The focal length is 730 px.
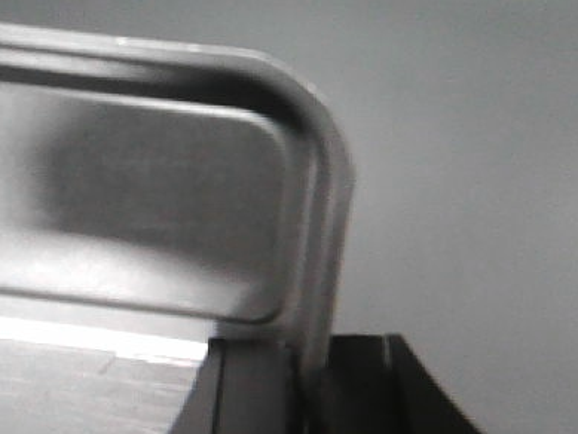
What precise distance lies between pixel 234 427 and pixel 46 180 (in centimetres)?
5.5

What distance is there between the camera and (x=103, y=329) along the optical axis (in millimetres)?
133

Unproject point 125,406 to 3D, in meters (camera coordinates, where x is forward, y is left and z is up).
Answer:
(0.137, 0.030, -0.035)

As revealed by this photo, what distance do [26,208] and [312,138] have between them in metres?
0.05

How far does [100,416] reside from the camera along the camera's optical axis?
13.9 cm

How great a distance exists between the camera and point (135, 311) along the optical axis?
13.0cm

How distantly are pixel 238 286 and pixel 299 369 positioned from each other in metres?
0.02

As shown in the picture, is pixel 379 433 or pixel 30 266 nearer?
pixel 379 433

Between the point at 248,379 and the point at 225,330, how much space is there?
0.02 m

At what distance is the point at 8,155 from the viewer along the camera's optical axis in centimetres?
12.3

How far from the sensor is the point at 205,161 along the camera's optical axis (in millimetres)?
118

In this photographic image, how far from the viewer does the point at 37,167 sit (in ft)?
0.40

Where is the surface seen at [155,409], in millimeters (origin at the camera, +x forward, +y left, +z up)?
(136, 24, -35)

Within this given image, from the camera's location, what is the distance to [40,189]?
124 mm

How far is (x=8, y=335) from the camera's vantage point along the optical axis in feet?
0.45

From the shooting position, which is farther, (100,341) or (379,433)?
(100,341)

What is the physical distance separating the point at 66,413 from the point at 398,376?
69 millimetres

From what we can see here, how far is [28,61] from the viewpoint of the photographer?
0.386ft

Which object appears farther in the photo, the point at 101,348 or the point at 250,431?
the point at 101,348

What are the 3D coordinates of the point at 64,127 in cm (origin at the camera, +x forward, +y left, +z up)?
(12.0, 3.6, 1.5)

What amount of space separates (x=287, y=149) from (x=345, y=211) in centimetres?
1.4
